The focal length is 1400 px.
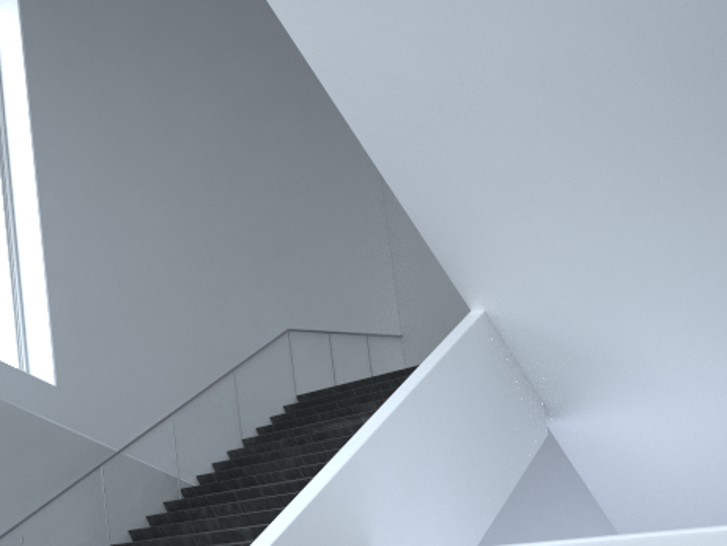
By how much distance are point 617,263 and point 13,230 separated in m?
9.06

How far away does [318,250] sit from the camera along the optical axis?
24173 millimetres

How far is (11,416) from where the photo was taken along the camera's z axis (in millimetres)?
17907

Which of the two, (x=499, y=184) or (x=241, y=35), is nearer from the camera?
(x=499, y=184)

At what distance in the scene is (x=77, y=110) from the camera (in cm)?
2005

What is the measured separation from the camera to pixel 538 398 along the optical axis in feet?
58.1

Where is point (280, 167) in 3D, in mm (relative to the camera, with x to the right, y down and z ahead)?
(-1401, -1781, 23767)

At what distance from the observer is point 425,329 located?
82.8 feet

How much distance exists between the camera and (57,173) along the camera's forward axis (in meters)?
19.5

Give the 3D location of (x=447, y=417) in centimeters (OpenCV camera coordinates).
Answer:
(91, 156, 1501)

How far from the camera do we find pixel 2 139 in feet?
63.9

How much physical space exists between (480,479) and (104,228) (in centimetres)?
733

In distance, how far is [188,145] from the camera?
2190cm

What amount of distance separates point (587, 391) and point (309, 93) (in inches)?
393

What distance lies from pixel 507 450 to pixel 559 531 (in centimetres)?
674

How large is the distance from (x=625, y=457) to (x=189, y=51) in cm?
965

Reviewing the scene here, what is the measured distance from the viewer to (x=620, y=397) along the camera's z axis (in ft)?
54.1

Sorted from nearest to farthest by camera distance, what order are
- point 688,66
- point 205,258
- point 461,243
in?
point 688,66, point 461,243, point 205,258

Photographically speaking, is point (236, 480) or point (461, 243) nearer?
point (461, 243)

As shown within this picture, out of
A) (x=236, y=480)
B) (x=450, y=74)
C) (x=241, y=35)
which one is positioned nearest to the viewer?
(x=450, y=74)

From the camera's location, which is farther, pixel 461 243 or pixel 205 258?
pixel 205 258

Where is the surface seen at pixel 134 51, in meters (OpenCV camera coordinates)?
(-3.47, -3.35, 21.32)

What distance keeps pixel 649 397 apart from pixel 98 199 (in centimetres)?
849
